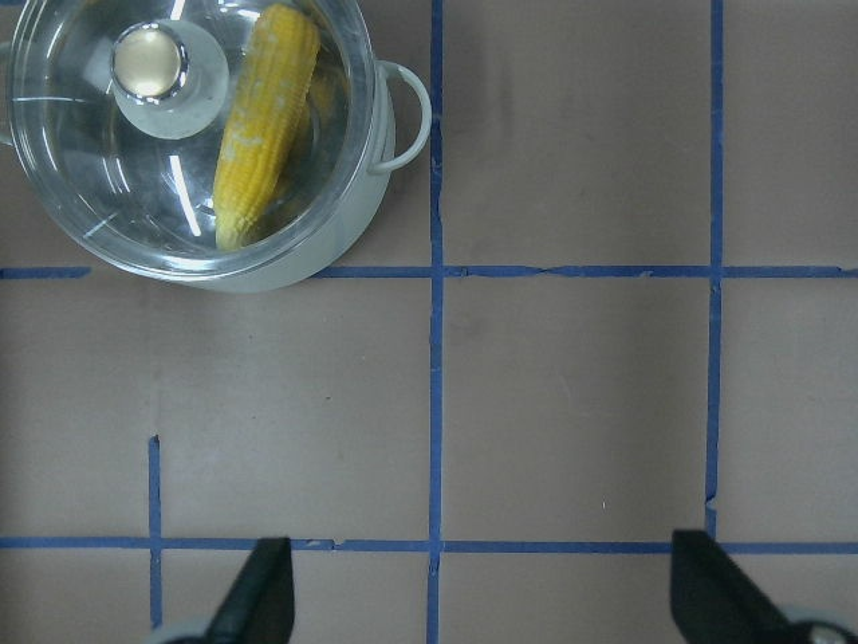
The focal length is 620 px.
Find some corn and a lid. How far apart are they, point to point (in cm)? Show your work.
Corn: pixel (270, 121), depth: about 43.6 cm
Lid: pixel (82, 188), depth: about 42.3 cm
Gap in the image plane: about 13.4 cm
Depth gap = 43.6 - 42.3 = 1.3 cm
Distance = sqrt(gap in the image plane^2 + depth gap^2) = sqrt(13.4^2 + 1.3^2) = 13.5 cm
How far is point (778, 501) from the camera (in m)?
0.53
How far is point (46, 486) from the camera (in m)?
0.54
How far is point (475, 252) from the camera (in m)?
0.53
